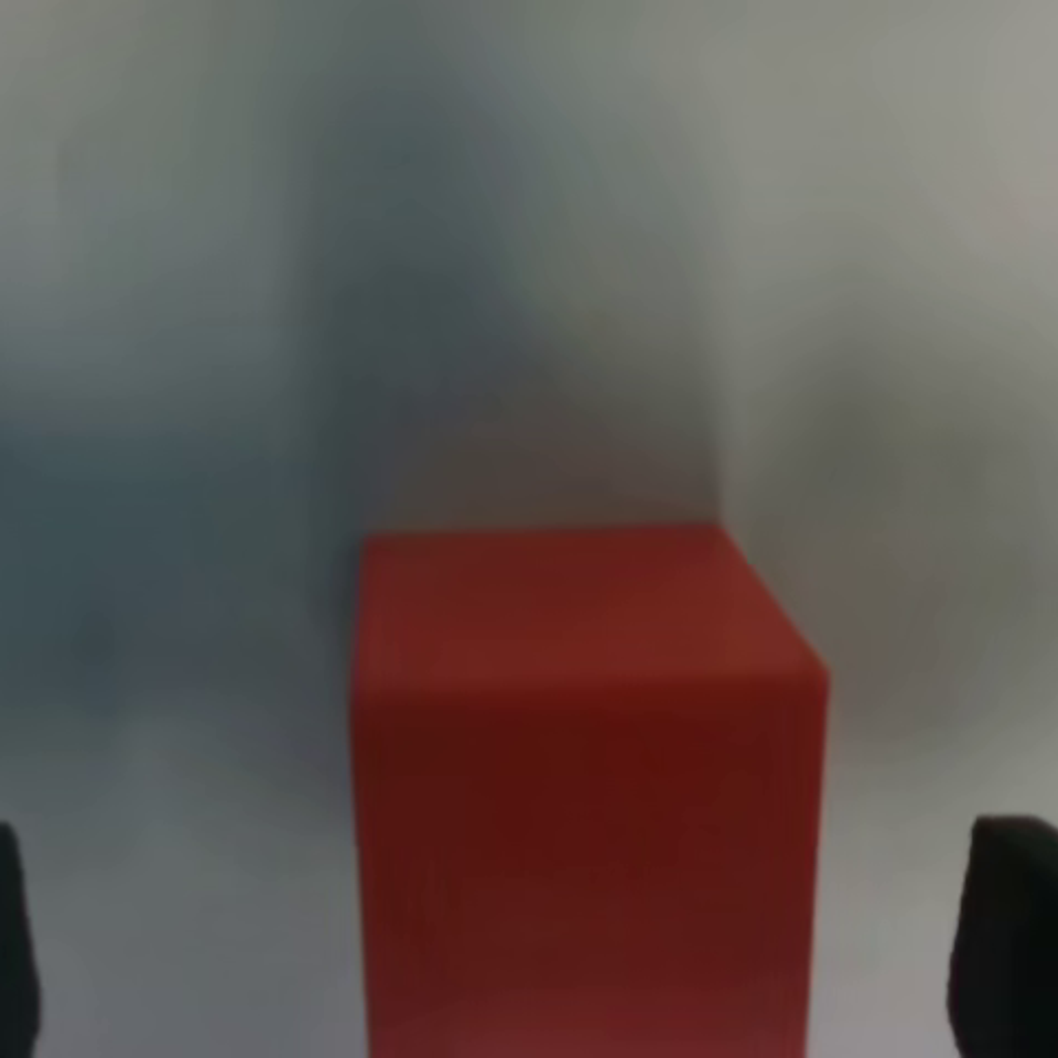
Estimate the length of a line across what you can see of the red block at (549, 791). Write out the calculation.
True size ≈ 4.1 cm
Edge pixels: (355, 791), (821, 791)
Size in the image = 821 - 355 = 466 px
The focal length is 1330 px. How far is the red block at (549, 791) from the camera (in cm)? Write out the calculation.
Depth = focal length * true size / size in the image = 1330 * 4.1 / 466 = 11.7 cm
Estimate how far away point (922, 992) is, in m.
0.177
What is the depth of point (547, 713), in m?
0.116
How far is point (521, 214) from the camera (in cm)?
14.6
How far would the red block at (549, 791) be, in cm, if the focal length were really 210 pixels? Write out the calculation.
Depth = focal length * true size / size in the image = 210 * 4.1 / 466 = 1.8 cm
